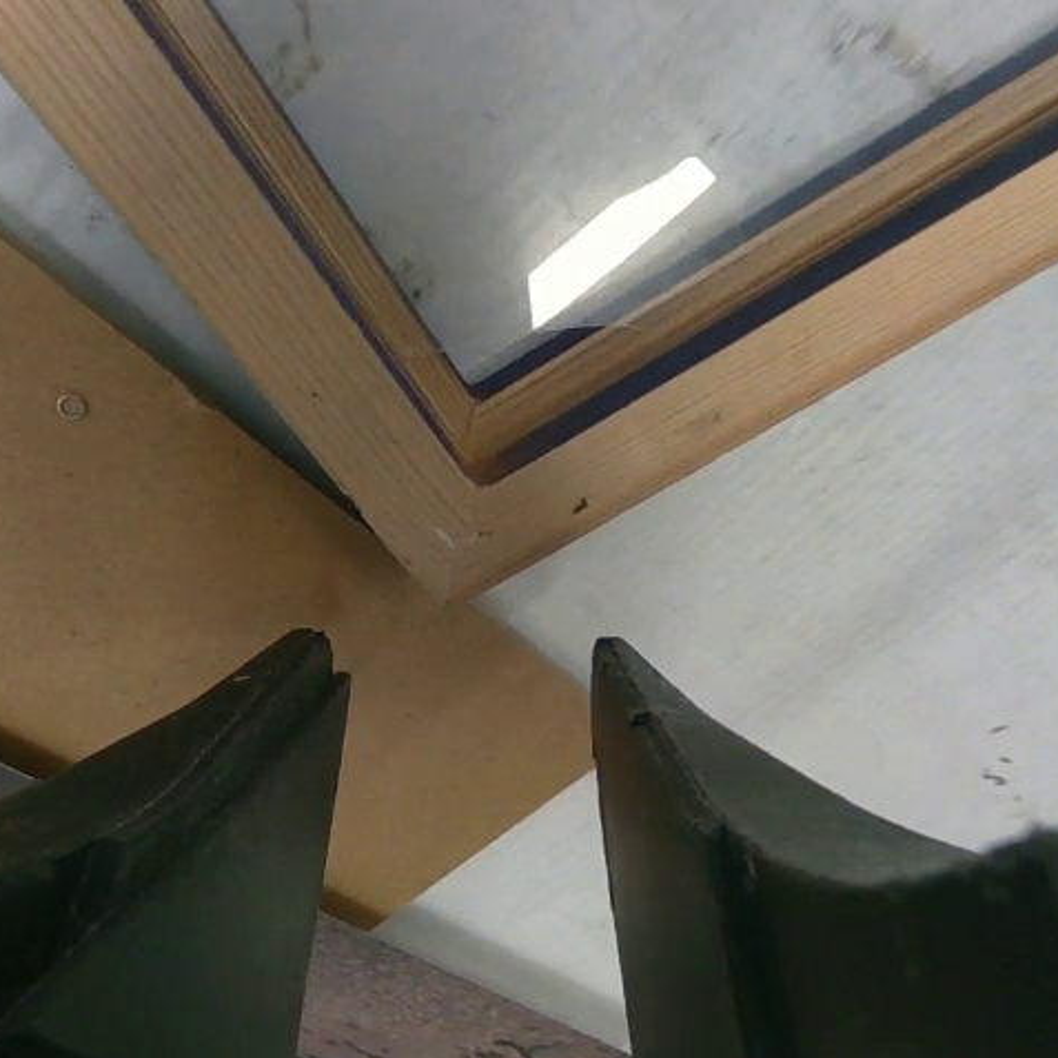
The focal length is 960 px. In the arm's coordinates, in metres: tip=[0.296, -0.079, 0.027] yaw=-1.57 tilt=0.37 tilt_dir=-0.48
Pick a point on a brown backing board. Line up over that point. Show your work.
Brown backing board: at (25, 566)
Spot straight below the gripper: (449, 603)
Error right in the image ≈ -0.064 m
Error up in the image ≈ 0.015 m
Image right, in the arm's axes = (cos(yaw), sin(yaw)) = (cos(-1.57), sin(-1.57)) = (0.001, -1.000)
Image up, in the arm's axes = (-sin(yaw), cos(yaw)) = (1.000, 0.001)
Move = error right · image right + error up · image up = -0.064 · (0.001, -1.000) + 0.015 · (1.000, 0.001) = (0.015, 0.064) m
Goal = tip + move = (0.296, -0.079) + (0.015, 0.064) = (0.311, -0.015) m
Length of the move = √(0.015² + 0.064²) = 0.066 m
Lined up already (within 0.02 m)? 0.066 ≥ 0.02, so no
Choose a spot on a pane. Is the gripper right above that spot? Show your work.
Pane: at (560, 143)
Spot straight below the gripper: (449, 603)
Error right in the image ≈ 0.016 m
Error up in the image ≈ 0.072 m
Image right, in the arm's axes = (cos(yaw), sin(yaw)) = (cos(-1.57), sin(-1.57)) = (0.001, -1.000)
Image up, in the arm's axes = (-sin(yaw), cos(yaw)) = (1.000, 0.001)
Move = error right · image right + error up · image up = 0.016 · (0.001, -1.000) + 0.072 · (1.000, 0.001) = (0.072, -0.016) m
Goal = tip + move = (0.296, -0.079) + (0.072, -0.016) = (0.368, -0.095) m
Length of the move = √(0.072² + (-0.016)²) = 0.074 m
Lined up (within 0.02 m)? 0.074 ≥ 0.02, so no
